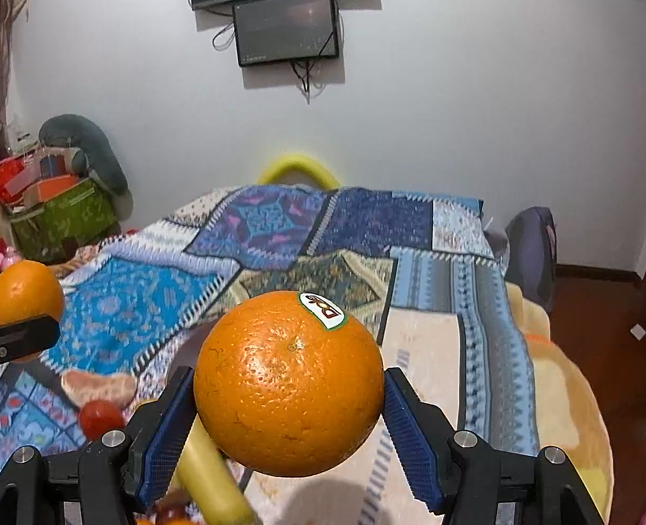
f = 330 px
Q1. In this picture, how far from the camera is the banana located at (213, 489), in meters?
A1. around 0.18 meters

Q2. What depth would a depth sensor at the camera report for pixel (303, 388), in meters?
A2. around 0.09 meters

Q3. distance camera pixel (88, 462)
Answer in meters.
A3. around 0.05 meters

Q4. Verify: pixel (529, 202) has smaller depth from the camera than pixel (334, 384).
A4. no

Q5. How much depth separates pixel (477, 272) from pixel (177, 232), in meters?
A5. around 0.11 meters

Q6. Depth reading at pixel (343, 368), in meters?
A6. around 0.09 meters

